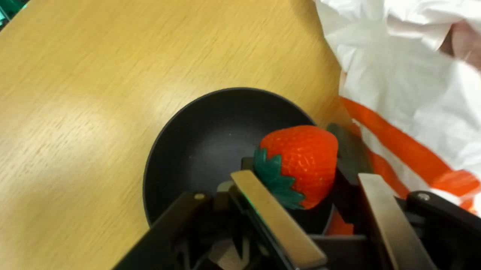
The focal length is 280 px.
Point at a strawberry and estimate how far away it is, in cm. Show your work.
Location: (296, 153)
Edge pixels: (253, 162), (335, 170)
Size in the image = sqrt((335 - 253)^2 + (170 - 162)^2) = 82 px
True size ≈ 4.3 cm
Depth = focal length * true size / size in the image = 280 * 4.3 / 82 = 14.7 cm
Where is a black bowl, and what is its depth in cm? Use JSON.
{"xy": [212, 134], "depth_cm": 29.2}
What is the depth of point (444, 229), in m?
0.11
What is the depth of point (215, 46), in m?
0.31
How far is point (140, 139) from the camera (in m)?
0.29
